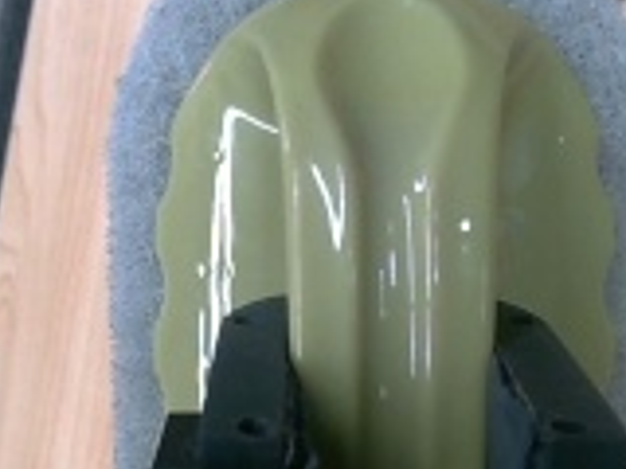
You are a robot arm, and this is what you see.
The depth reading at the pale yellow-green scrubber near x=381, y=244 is 8.7 centimeters.
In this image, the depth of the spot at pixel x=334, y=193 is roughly 8.7 centimeters.
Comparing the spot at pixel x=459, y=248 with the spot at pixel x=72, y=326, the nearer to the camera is the spot at pixel x=459, y=248.
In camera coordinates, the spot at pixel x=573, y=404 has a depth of 7.9 centimeters.
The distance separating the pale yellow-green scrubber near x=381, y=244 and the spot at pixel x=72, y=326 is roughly 31.8 centimeters.
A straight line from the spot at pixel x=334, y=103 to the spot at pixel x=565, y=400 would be 3.7 centimeters long.
